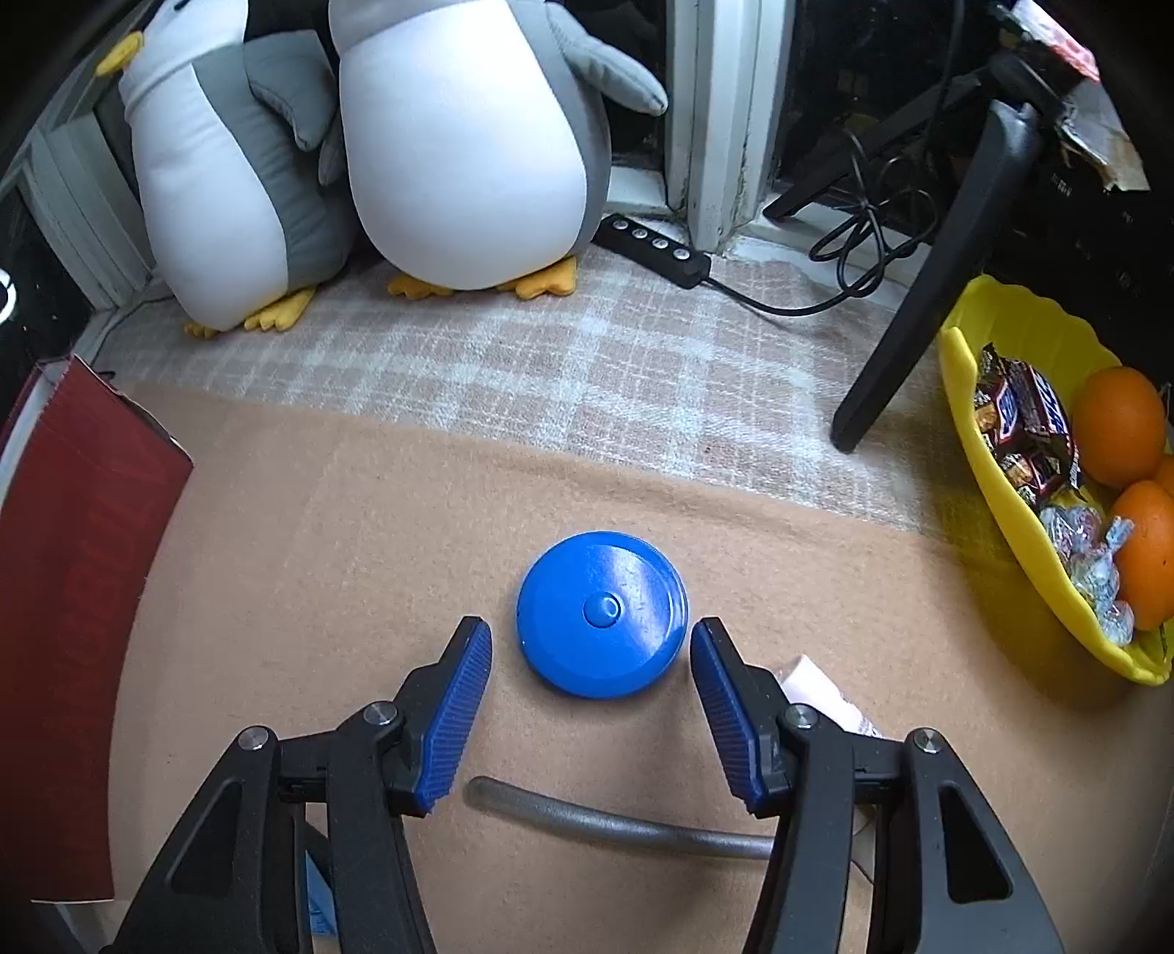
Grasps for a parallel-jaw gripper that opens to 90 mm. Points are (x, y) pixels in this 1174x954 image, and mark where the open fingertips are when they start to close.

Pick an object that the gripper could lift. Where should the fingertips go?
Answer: [[486, 631], [718, 600]]

